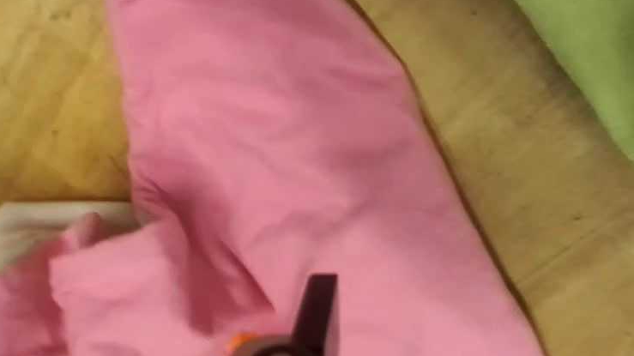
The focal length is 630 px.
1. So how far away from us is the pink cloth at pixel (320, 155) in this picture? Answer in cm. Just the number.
25.2
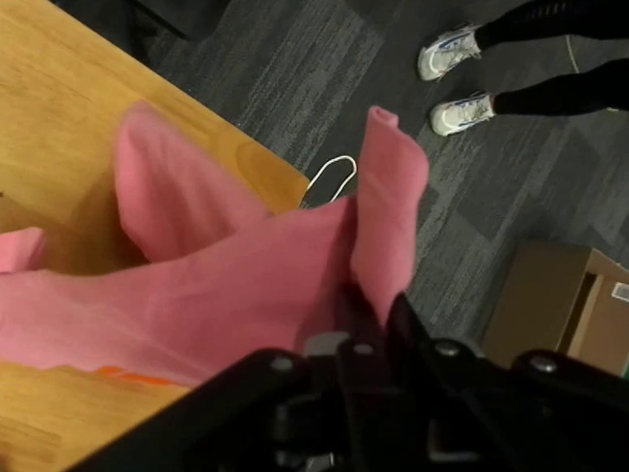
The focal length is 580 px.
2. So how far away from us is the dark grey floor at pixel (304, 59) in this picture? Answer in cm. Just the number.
147.3
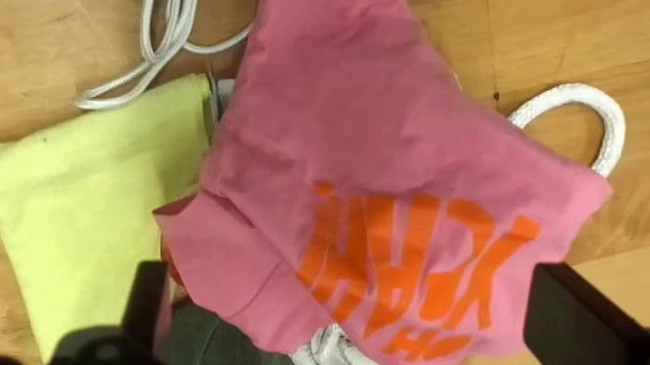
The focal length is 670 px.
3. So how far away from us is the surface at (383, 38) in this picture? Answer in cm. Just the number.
44.3
